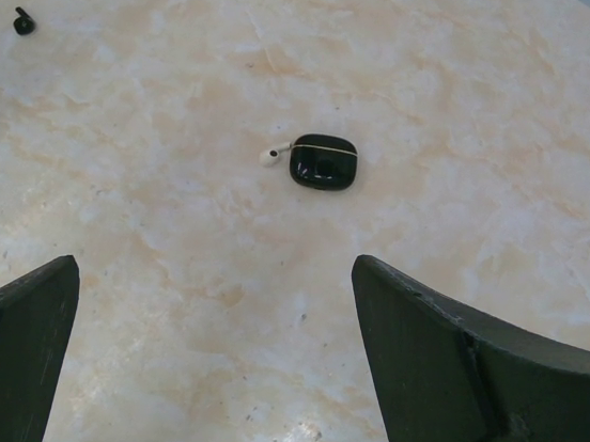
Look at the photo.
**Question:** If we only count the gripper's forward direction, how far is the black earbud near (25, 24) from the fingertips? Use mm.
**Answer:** 314mm

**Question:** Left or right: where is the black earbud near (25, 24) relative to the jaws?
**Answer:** left

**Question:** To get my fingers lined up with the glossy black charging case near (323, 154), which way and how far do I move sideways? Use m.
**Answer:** right 0.080m

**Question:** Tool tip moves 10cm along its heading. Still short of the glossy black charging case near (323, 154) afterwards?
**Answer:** yes

